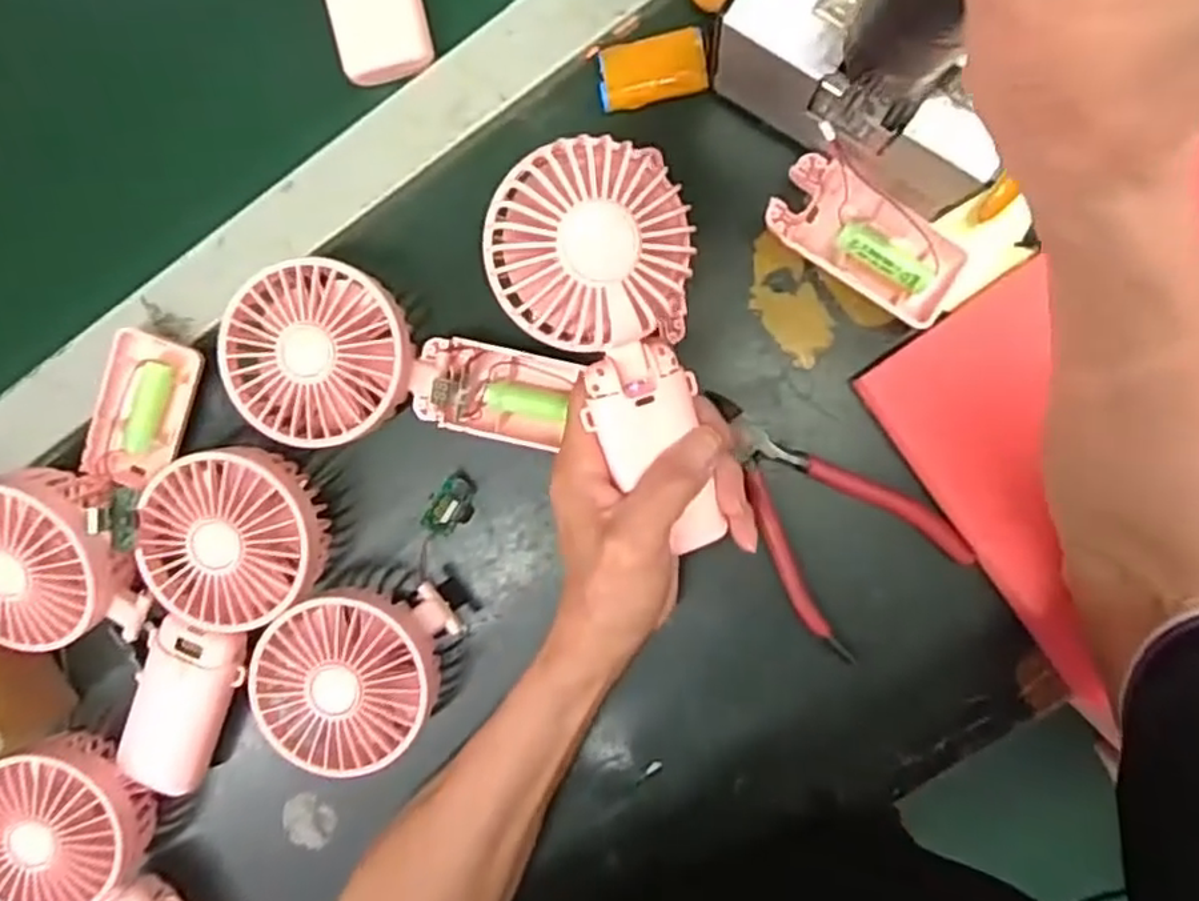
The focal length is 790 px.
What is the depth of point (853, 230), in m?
0.38
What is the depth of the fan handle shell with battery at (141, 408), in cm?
42.0
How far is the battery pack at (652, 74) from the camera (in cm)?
38.5
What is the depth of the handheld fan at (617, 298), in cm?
34.4
